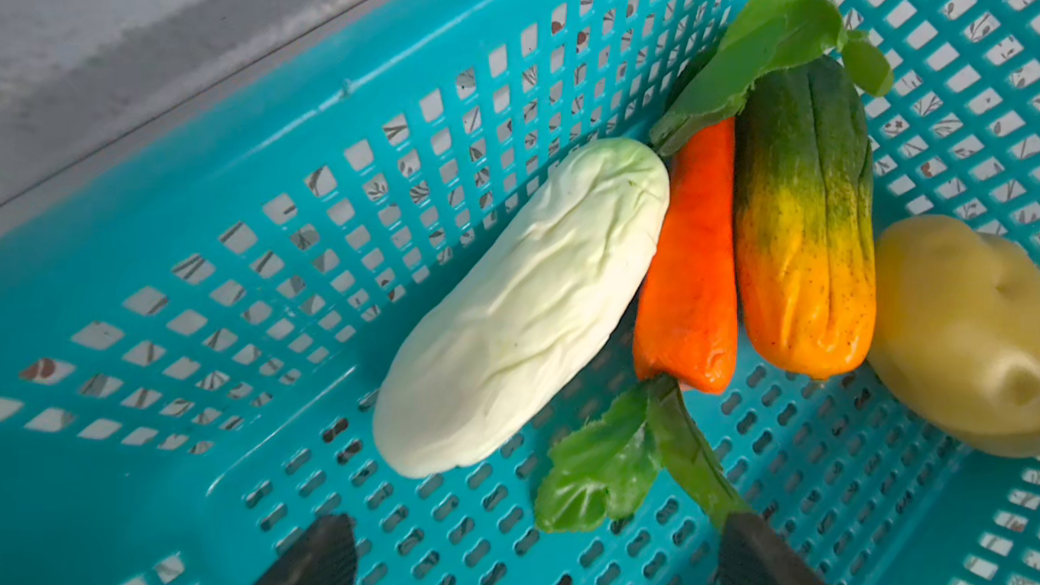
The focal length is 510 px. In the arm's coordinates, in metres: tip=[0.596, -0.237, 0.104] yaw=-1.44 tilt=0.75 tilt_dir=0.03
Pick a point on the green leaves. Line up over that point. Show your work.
Green leaves: pixel (597, 469)
Going straight down, the gripper lands at: (506, 475)
Error right in the picture ≈ 0.031 m
Error up in the picture ≈ 0.003 m
Picture right, in the arm's axes = (cos(yaw), sin(yaw)) = (cos(-1.44), sin(-1.44)) = (0.130, -0.991)
Picture up, in the arm's axes = (-sin(yaw), cos(yaw)) = (0.991, 0.130)
Move = error right × picture right + error up × picture up = 0.031 × (0.130, -0.991) + 0.003 × (0.991, 0.130) = (0.007, -0.030) m
Target = tip + move = (0.596, -0.237) + (0.007, -0.030) = (0.603, -0.267) m
Length of the move = √(0.007² + (-0.030)²) = 0.031 m
Lined up before moving (within 0.02 m)? 0.031 ≥ 0.02, so no
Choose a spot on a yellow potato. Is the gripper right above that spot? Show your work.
Yellow potato: pixel (983, 335)
Going straight down, the gripper lands at: (506, 475)
Error right in the picture ≈ 0.158 m
Error up in the picture ≈ 0.044 m
Picture right, in the arm's axes = (cos(yaw), sin(yaw)) = (cos(-1.44), sin(-1.44)) = (0.130, -0.991)
Picture up, in the arm's axes = (-sin(yaw), cos(yaw)) = (0.991, 0.130)
Move = error right × picture right + error up × picture up = 0.158 × (0.130, -0.991) + 0.044 × (0.991, 0.130) = (0.064, -0.151) m
Target = tip + move = (0.596, -0.237) + (0.064, -0.151) = (0.660, -0.388) m
Length of the move = √(0.064² + (-0.151)²) = 0.164 m
Lined up (within 0.02 m)? 0.164 ≥ 0.02, so no
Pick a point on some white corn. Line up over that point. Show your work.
White corn: pixel (522, 311)
Going straight down, the gripper lands at: (506, 475)
Error right in the picture ≈ 0.002 m
Error up in the picture ≈ 0.051 m
Picture right, in the arm's axes = (cos(yaw), sin(yaw)) = (cos(-1.44), sin(-1.44)) = (0.130, -0.991)
Picture up, in the arm's axes = (-sin(yaw), cos(yaw)) = (0.991, 0.130)
Move = error right × picture right + error up × picture up = 0.002 × (0.130, -0.991) + 0.051 × (0.991, 0.130) = (0.051, 0.005) m
Target = tip + move = (0.596, -0.237) + (0.051, 0.005) = (0.647, -0.232) m
Length of the move = √(0.051² + 0.005²) = 0.051 m
Lined up before moving (within 0.02 m)? 0.051 ≥ 0.02, so no
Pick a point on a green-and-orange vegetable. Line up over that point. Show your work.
Green-and-orange vegetable: pixel (804, 222)
Going straight down, the gripper lands at: (506, 475)
Error right in the picture ≈ 0.102 m
Error up in the picture ≈ 0.081 m
Picture right, in the arm's axes = (cos(yaw), sin(yaw)) = (cos(-1.44), sin(-1.44)) = (0.130, -0.991)
Picture up, in the arm's axes = (-sin(yaw), cos(yaw)) = (0.991, 0.130)
Move = error right × picture right + error up × picture up = 0.102 × (0.130, -0.991) + 0.081 × (0.991, 0.130) = (0.094, -0.091) m
Target = tip + move = (0.596, -0.237) + (0.094, -0.091) = (0.690, -0.328) m
Length of the move = √(0.094² + (-0.091)²) = 0.131 m
Lined up before moving (within 0.02 m)? 0.131 ≥ 0.02, so no
